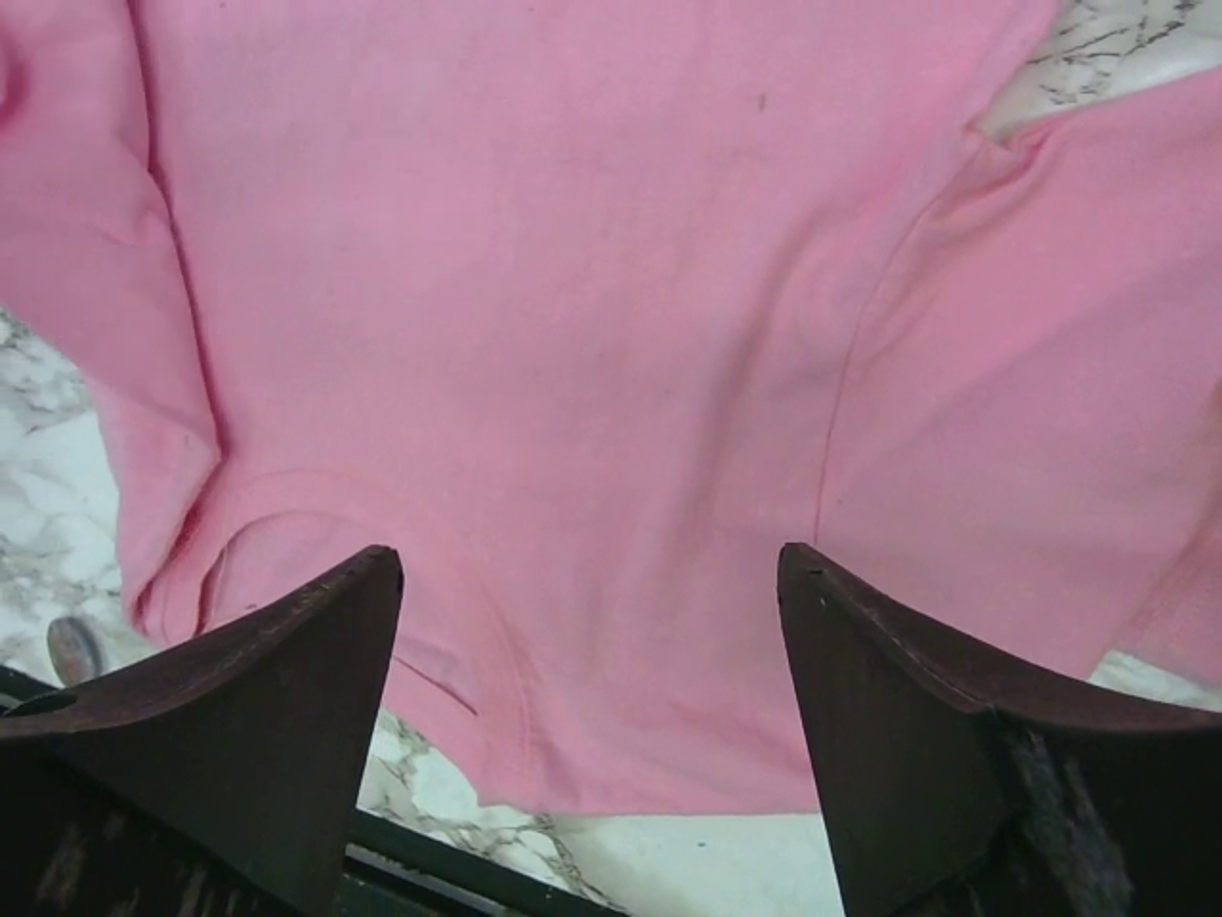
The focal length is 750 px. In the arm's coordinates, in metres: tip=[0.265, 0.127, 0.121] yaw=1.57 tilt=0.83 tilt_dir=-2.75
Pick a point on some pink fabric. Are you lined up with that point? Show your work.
Pink fabric: at (583, 304)
Spot straight below the gripper: (722, 485)
Error right in the image ≈ -0.047 m
Error up in the image ≈ 0.059 m
Image right, in the arm's axes = (cos(yaw), sin(yaw)) = (cos(1.57), sin(1.57)) = (0.001, 1.000)
Image up, in the arm's axes = (-sin(yaw), cos(yaw)) = (-1.000, 0.001)
Move = error right * image right + error up * image up = -0.047 * (0.001, 1.000) + 0.059 * (-1.000, 0.001) = (-0.059, -0.047) m
New position = tip + move = (0.265, 0.127) + (-0.059, -0.047) = (0.206, 0.080) m
Distance to move = sqrt((-0.059)^2 + (-0.047)^2) = 0.075 m
Lined up (within 0.02 m)? 0.075 >= 0.02, so no
